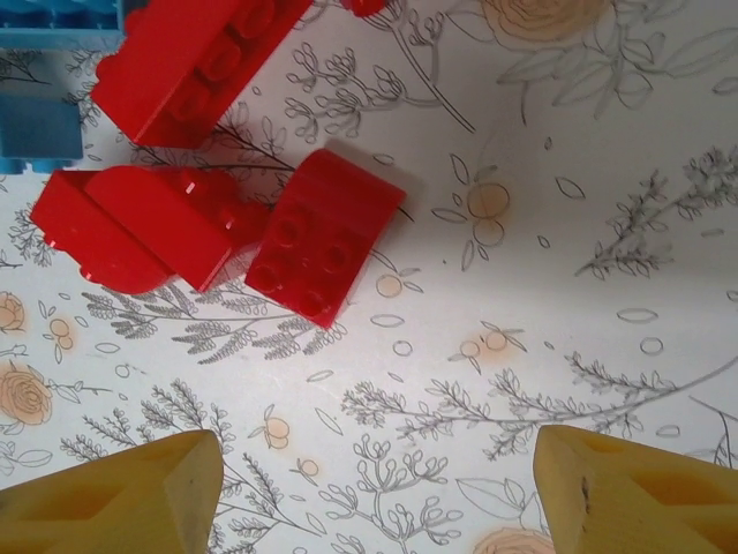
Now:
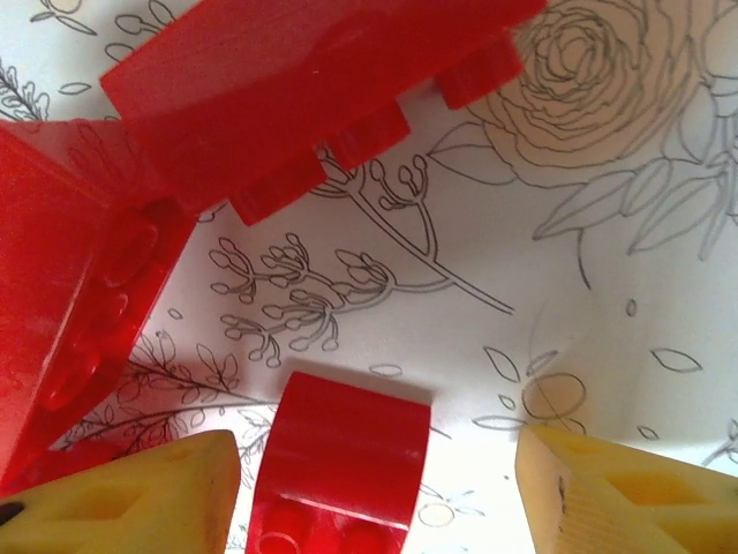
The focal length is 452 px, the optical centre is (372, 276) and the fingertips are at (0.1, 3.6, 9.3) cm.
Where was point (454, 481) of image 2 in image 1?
[408, 259]
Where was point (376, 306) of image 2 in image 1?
[389, 110]
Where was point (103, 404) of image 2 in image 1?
[182, 151]
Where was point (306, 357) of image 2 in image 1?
[334, 138]
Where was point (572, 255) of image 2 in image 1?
[518, 99]
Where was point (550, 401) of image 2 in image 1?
[485, 204]
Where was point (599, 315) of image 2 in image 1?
[527, 145]
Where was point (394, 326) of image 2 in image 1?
[397, 127]
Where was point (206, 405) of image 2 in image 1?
[254, 165]
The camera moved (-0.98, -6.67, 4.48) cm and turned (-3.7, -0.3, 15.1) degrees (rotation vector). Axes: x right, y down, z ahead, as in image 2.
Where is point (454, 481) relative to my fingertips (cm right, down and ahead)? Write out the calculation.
Same point in image 1: (408, 259)
Lens distortion: small
Without the rotation = (408, 259) rotated by (3.7, 0.3, -15.1) degrees = (401, 221)
Disparity in y = 221 - 481 = -260 px
Pixels from centre = 221 - 276 = -55 px
Depth = (focal length * move down - pixels from centre * move ahead) / disparity = (452 * (-6.67) - (-55) * 4.48) / (-260) = (-3014.84 - (-246.4)) / (-260) = -2768.44 / (-260) = 10.6 cm
Right of the camera = (x - centre x) * depth / focal length = (454 - 372) * 10.6 / 452 = 1.9 cm
Down from the camera = (y - centre y) * depth / focal length = (481 - 276) * 10.6 / 452 = 4.8 cm
From the fingertips = (right, down, depth) - fingertips = (1.9, 4.8, 10.6) - (0.1, 3.6, 9.3) = (1.8, 1.2, 1.3) cm
Is that point where the fingertips would close? maybe
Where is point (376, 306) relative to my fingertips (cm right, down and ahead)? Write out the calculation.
Same point in image 1: (389, 110)
Lens distortion: small
Without the rotation = (389, 110) rotated by (3.7, 0.3, -15.1) degrees = (343, 77)
Disparity in y = 77 - 306 = -229 px
Pixels from centre = 77 - 276 = -199 px
Depth = (focal length * move down - pixels from centre * move ahead) / disparity = (452 * (-6.67) - (-199) * 4.48) / (-229) = (-3014.84 - (-891.52)) / (-229) = -2123.32 / (-229) = 9.3 cm
Right of the camera = (x - centre x) * depth / focal length = (376 - 372) * 9.3 / 452 = 0.1 cm
Down from the camera = (y - centre y) * depth / focal length = (306 - 276) * 9.3 / 452 = 0.6 cm
From the fingertips = (right, down, depth) - fingertips = (0.1, 0.6, 9.3) - (0.1, 3.6, 9.3) = (0.0, -3.0, 0.0) cm
Is that point where the fingertips would close? no
